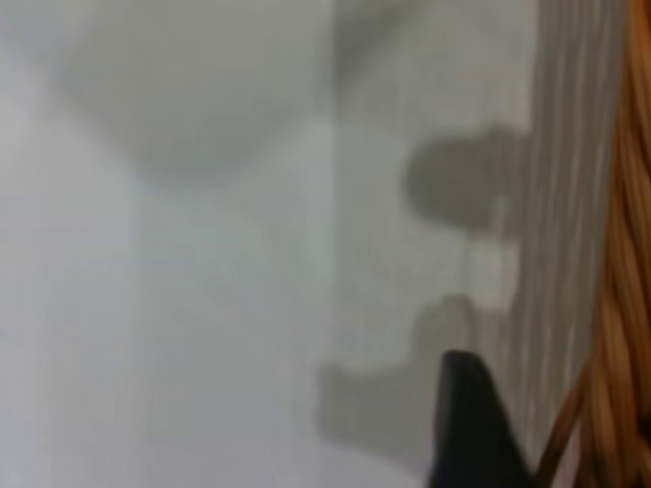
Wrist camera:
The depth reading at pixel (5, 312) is 24.0 cm.
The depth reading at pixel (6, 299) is 23.9 cm.
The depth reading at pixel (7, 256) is 23.7 cm.
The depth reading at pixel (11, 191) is 23.4 cm.
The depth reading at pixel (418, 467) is 20.9 cm.
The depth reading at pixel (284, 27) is 20.7 cm.
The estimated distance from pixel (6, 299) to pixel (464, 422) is 20.1 cm.
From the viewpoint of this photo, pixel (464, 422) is 9.9 cm away.
